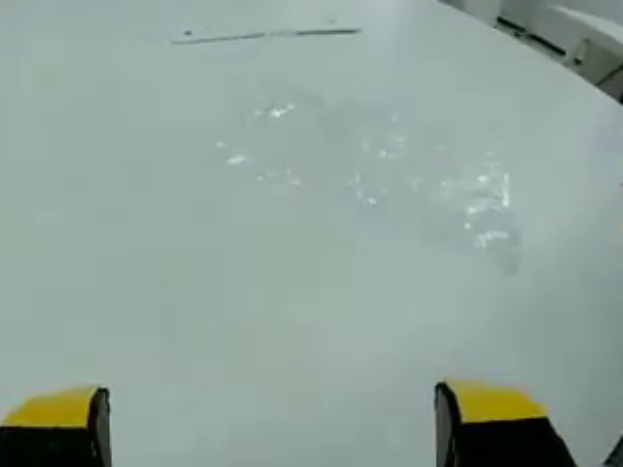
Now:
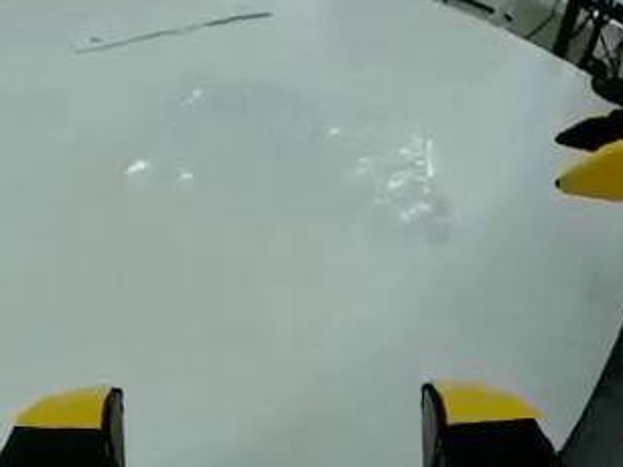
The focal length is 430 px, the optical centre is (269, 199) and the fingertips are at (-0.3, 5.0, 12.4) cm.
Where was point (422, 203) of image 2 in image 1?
[496, 231]
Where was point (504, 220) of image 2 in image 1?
[566, 255]
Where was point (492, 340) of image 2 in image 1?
[542, 366]
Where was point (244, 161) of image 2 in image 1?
[323, 170]
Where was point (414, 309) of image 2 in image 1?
[477, 328]
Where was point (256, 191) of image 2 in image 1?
[334, 201]
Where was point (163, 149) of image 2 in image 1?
[241, 149]
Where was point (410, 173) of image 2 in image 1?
[486, 201]
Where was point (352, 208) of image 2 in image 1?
[427, 227]
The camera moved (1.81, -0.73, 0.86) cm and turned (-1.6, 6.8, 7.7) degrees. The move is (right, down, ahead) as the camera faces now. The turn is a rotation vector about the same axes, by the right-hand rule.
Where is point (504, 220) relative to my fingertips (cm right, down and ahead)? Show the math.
In image 1: (566, 255)
Lens distortion: too large to triangulate
Depth ≈ 29.3 cm
Right of the camera ≈ 17.9 cm
Down from the camera ≈ 1.6 cm
Offset = (right, down, depth) - fingertips = (17.9, 1.6, 29.3) - (-0.3, 5.0, 12.4) = (18.2, -3.4, 16.9) cm
Between the fingers? no
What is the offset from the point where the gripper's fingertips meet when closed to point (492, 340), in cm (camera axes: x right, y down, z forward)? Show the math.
In image 1: (542, 366)
Lens distortion: too large to triangulate
Depth ≈ 21.0 cm
Right of the camera ≈ 12.6 cm
Down from the camera ≈ 8.0 cm
Offset = (right, down, depth) - fingertips = (12.6, 8.0, 21.0) - (-0.3, 5.0, 12.4) = (12.9, 3.0, 8.6) cm
Between the fingers? no
